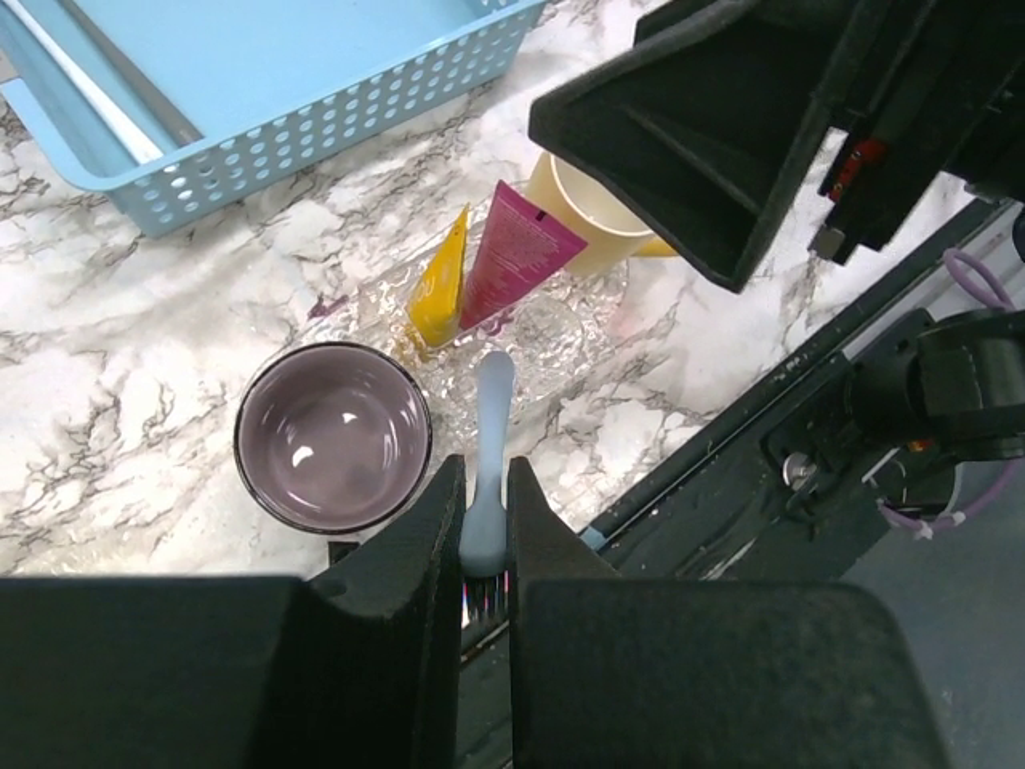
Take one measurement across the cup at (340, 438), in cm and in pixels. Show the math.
Real size ≈ 8.8 cm
Endpoints: (234, 438), (431, 438)
Size in pixels = 431 − 234 = 197 px
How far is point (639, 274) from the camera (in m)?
0.450
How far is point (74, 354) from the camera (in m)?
0.345
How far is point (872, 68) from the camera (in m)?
0.109
